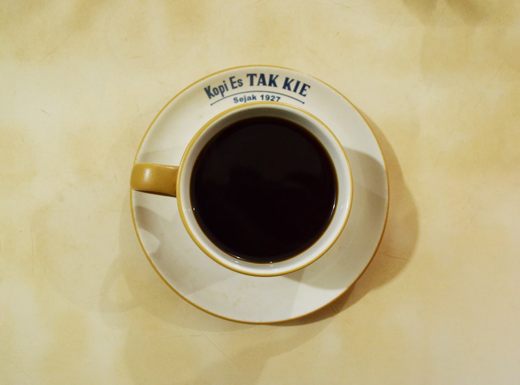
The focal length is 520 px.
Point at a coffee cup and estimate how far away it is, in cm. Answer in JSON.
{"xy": [258, 187], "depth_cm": 28.2}
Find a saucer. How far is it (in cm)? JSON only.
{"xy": [228, 282], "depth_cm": 29.1}
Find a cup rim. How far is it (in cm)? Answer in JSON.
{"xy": [256, 265], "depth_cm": 26.0}
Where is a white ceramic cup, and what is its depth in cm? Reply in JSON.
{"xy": [183, 178], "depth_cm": 25.5}
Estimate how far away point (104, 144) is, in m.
0.314
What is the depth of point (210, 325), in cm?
31.4
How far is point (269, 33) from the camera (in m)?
0.315
